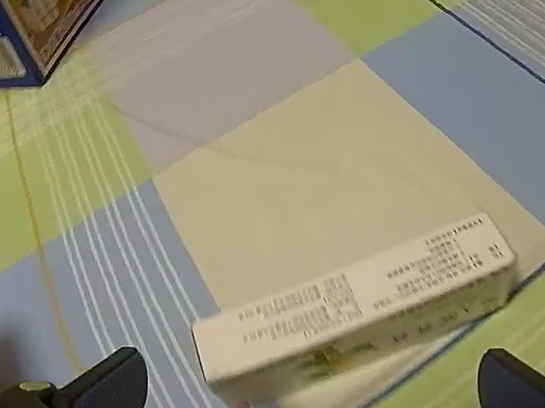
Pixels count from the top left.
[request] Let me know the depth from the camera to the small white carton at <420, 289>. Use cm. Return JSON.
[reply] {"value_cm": 20.4}
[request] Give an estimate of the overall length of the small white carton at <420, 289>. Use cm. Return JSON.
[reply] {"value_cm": 12.4}
